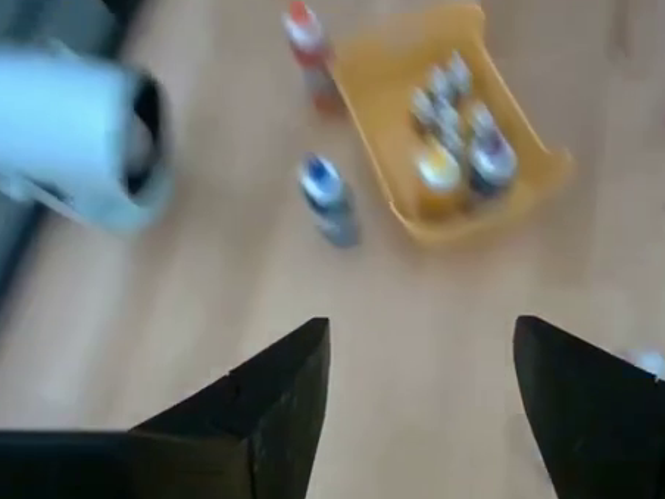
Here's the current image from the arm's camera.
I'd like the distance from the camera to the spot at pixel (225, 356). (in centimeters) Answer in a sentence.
From the viewpoint of this photo, the spot at pixel (225, 356) is 42.3 centimeters away.
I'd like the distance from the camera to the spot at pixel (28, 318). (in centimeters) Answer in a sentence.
From the viewpoint of this photo, the spot at pixel (28, 318) is 46.6 centimeters away.
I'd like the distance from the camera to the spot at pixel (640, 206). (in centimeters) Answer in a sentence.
From the viewpoint of this photo, the spot at pixel (640, 206) is 40.7 centimeters away.
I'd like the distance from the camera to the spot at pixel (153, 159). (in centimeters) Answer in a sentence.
From the viewpoint of this photo, the spot at pixel (153, 159) is 44.2 centimeters away.
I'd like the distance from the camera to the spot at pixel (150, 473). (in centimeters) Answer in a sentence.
From the viewpoint of this photo, the spot at pixel (150, 473) is 3.9 centimeters away.
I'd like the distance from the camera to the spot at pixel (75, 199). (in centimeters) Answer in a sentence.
From the viewpoint of this photo, the spot at pixel (75, 199) is 45.4 centimeters away.
